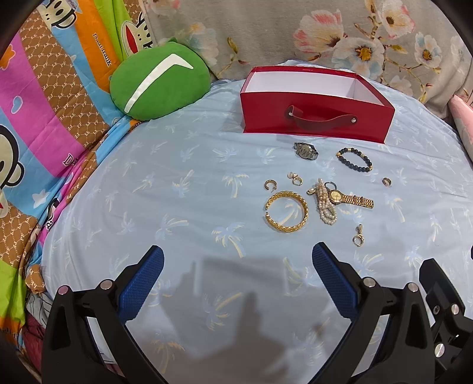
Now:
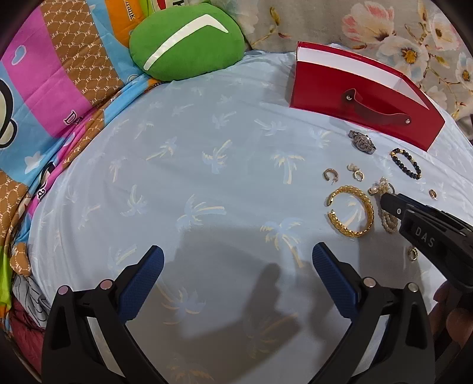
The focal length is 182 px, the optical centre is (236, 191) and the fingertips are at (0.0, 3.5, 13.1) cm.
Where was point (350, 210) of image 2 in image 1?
[287, 210]
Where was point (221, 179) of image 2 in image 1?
[186, 200]
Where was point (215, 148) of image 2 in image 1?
[181, 177]
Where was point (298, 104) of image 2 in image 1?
[250, 129]
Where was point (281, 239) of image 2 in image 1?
[227, 239]
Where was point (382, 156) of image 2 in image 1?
[326, 159]
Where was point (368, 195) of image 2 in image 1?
[305, 196]
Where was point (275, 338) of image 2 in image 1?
[227, 313]
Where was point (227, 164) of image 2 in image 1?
[190, 189]
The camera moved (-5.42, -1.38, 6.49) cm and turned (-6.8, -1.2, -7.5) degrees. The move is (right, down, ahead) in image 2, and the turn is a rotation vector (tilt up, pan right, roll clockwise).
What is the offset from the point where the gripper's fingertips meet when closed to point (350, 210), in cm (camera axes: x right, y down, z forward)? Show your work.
Same point in image 1: (287, 210)
Lens distortion: too large to triangulate
Depth by eye ≈ 17.0 cm
Right of the camera ≈ 12.5 cm
Down from the camera ≈ 2.0 cm
From the fingertips = (right, down, depth) - fingertips = (12.5, 2.0, 17.0) - (0.0, 3.5, 13.1) = (12.5, -1.5, 3.9) cm
Would the fingertips close on that exact spot? no
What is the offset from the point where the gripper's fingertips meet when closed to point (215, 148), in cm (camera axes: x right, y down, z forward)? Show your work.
Same point in image 1: (181, 177)
Lens distortion: small
With the camera's turn undone = (181, 177) rotated by (6.8, 1.2, 7.5) degrees = (188, 148)
Parallax in x = 188 - 215 = -27 px
Pixels from centre = 188 - 236 = -48 px
Depth = (focal length * move right - pixels from centre * move ahead) / parallax = (182 * (-5.42) - (-48) * 6.49) / (-27) = (-986.44 - (-311.52)) / (-27) = -674.92 / (-27) = 25.0 cm
Right of the camera ≈ -3.0 cm
Down from the camera ≈ -6.1 cm
From the fingertips = (right, down, depth) - fingertips = (-3.0, -6.1, 25.0) - (0.0, 3.5, 13.1) = (-3.0, -9.6, 11.9) cm
Would the fingertips close on that exact spot? no
